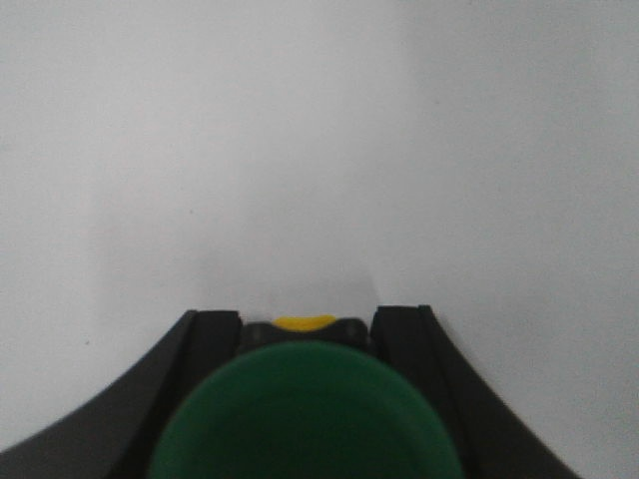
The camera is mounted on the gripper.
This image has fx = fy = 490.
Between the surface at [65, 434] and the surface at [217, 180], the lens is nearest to the surface at [65, 434].
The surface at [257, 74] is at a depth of 15.4 cm.
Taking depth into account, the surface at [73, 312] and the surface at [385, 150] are 10.4 cm apart.
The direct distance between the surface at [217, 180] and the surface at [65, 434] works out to 8.8 cm.
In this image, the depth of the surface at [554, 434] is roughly 13.5 cm.
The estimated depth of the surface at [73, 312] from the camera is 14.5 cm.
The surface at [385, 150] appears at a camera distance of 14.9 cm.
